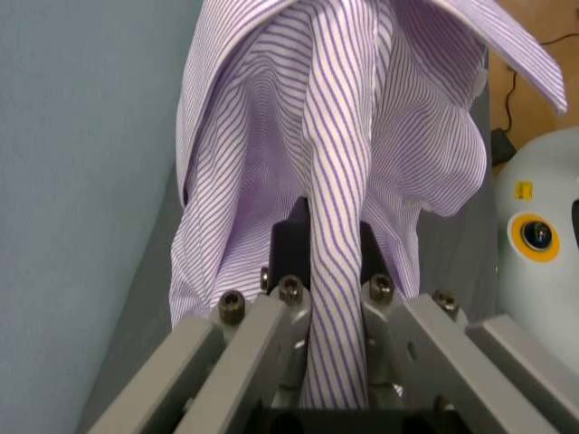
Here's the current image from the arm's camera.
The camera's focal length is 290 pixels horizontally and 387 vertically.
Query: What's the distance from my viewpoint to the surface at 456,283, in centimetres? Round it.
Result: 41 centimetres
